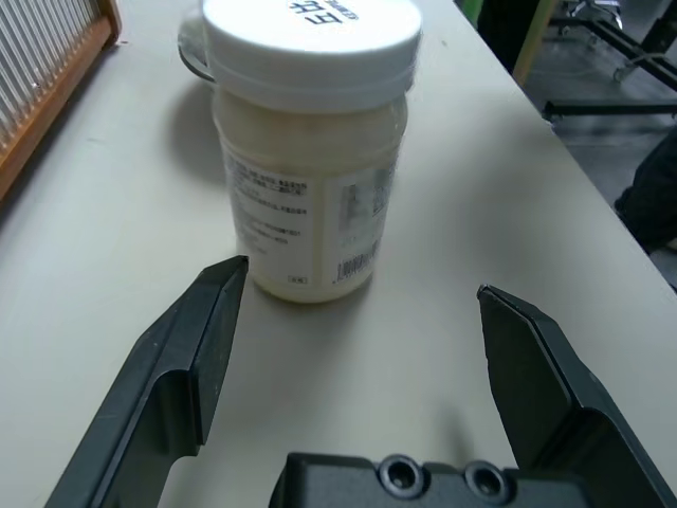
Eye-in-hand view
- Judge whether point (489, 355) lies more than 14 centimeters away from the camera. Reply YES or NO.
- NO.
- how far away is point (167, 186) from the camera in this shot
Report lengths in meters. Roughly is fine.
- 0.20 meters.
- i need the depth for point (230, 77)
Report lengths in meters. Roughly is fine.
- 0.10 meters.
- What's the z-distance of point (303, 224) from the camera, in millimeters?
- 127 millimeters.
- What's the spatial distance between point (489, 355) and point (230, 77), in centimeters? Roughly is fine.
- 10 centimeters.
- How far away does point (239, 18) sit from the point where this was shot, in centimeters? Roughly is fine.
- 10 centimeters.
